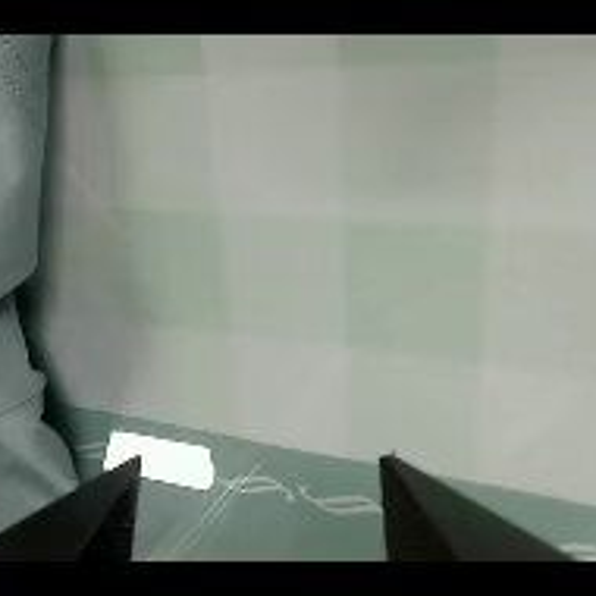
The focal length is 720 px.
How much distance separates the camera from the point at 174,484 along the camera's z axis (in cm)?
27.6

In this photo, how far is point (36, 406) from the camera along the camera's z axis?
27.8 cm

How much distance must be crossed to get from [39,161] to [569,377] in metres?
0.177

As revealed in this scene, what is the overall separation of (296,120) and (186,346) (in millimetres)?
89

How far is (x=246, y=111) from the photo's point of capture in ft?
0.674

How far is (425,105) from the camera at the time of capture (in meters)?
0.186

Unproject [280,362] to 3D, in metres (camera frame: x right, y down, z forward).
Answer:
(-0.006, 0.021, 0.234)

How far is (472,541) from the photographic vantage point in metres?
0.139

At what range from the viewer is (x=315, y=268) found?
0.216 meters

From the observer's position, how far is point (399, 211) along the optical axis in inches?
7.84

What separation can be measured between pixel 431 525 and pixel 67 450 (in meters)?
0.184

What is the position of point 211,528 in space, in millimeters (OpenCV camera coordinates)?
(-34, 91, 277)

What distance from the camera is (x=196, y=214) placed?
225 mm

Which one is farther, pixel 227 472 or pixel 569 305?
pixel 227 472

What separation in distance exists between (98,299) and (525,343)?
0.145 m

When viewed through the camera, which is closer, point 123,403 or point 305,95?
point 305,95

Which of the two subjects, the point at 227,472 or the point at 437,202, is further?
the point at 227,472

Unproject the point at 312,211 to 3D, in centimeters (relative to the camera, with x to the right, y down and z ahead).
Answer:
(0.4, -2.5, 20.9)

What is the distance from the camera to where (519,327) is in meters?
0.199
